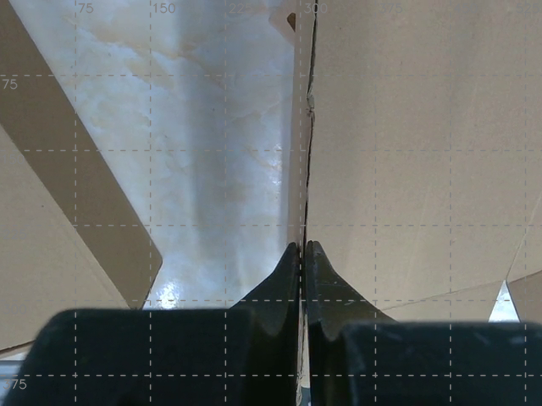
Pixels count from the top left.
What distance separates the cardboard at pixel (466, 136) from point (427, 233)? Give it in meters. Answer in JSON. {"result_m": 0.072}
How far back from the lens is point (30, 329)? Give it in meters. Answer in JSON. {"result_m": 0.239}
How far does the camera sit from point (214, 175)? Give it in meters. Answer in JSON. {"result_m": 0.253}
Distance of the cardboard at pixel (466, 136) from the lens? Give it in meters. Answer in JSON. {"result_m": 0.213}
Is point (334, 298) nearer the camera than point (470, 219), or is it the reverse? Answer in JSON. {"result": "point (334, 298)"}
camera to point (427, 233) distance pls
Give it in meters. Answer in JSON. {"result_m": 0.247}
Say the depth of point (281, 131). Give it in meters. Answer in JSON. {"result_m": 0.237}
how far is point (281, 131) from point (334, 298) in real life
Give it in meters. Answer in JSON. {"result_m": 0.166}
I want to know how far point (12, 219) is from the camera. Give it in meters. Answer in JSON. {"result_m": 0.201}
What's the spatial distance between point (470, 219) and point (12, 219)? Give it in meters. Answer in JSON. {"result_m": 0.280}
